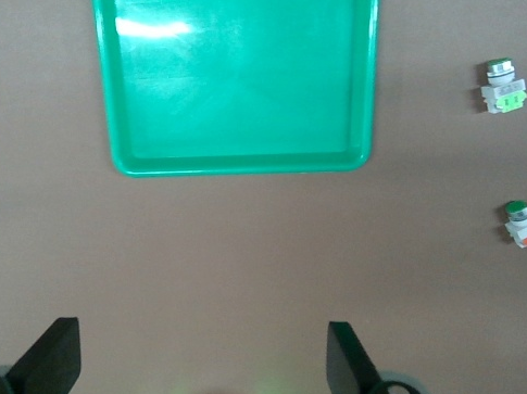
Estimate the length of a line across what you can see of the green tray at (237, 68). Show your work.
True span ≈ 33.6 cm
Edges: (103, 76), (375, 62)
Span in pixels = sqrt((375 - 103)^2 + (76 - 62)^2) = 272 px
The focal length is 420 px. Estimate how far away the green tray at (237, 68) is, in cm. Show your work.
Distance from the camera = focal length * true span / span in pixels = 420 * 33.6 / 272 = 51.9 cm
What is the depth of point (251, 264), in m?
0.625
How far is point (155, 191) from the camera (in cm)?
59.3
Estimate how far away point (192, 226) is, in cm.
60.8
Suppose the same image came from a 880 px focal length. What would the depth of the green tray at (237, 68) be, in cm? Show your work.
Distance from the camera = focal length * true span / span in pixels = 880 * 33.6 / 272 = 108.7 cm
